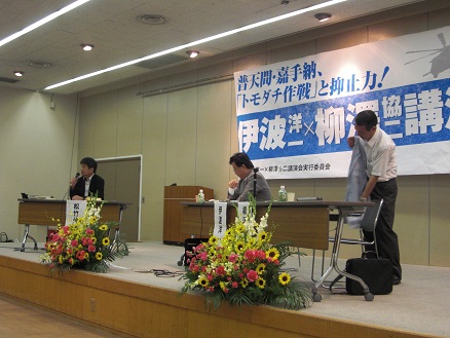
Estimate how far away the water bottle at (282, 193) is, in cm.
510.0
